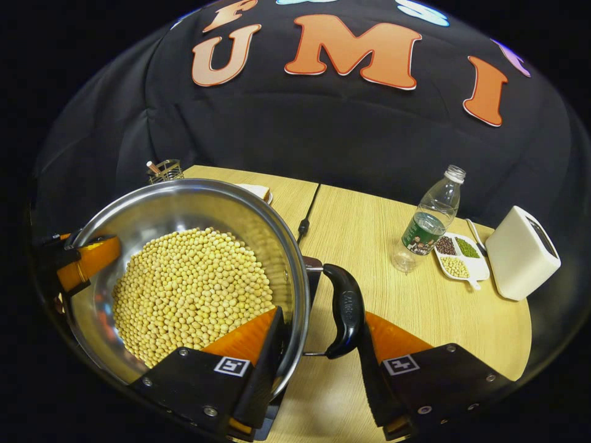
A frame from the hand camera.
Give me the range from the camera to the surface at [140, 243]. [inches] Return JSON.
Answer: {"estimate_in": 7.9}
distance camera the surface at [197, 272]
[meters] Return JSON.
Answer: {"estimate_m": 0.187}
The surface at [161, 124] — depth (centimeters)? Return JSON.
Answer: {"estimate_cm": 44.3}
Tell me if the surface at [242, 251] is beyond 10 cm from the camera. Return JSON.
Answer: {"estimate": true}
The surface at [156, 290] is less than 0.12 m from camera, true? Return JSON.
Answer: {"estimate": false}
